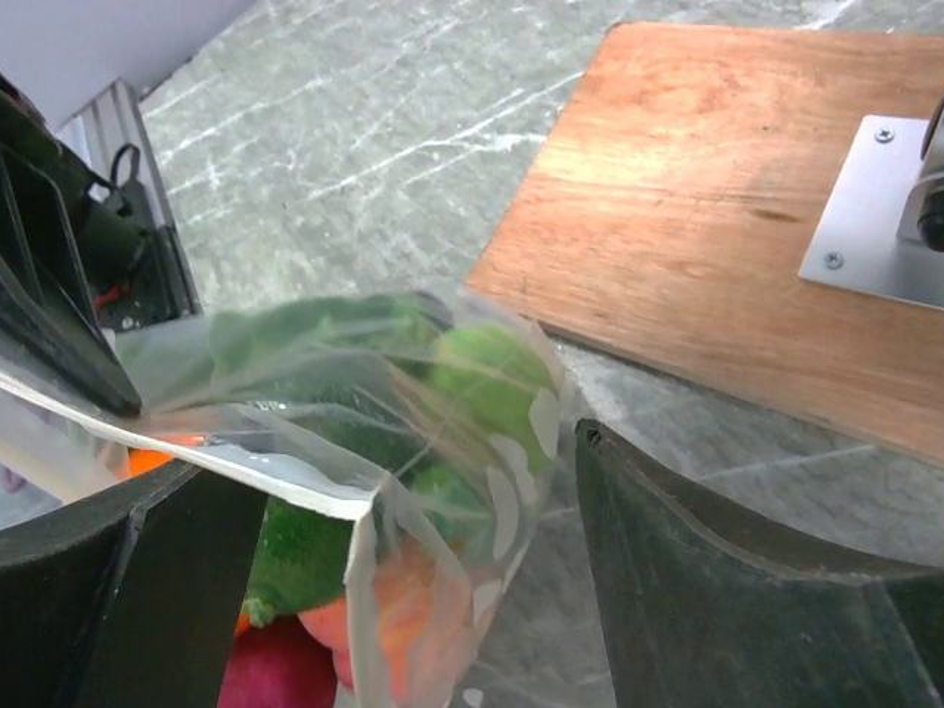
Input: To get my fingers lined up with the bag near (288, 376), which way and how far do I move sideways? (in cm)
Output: Around 4.0cm to the left.
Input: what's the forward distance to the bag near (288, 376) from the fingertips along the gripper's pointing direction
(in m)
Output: Roughly 0.033m.
